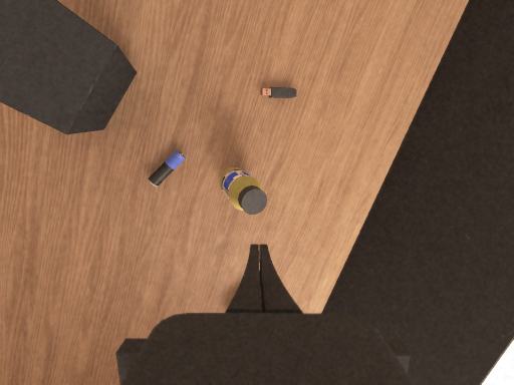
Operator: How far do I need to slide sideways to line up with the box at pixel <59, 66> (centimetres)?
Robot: 13cm to the left
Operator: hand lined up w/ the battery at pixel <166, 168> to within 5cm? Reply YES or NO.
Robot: NO
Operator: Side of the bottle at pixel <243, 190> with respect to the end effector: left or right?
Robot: left
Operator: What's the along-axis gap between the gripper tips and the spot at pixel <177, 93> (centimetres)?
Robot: about 11cm
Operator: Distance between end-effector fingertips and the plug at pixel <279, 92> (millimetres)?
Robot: about 211mm
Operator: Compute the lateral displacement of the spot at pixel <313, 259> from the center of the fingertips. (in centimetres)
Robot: 12cm to the right
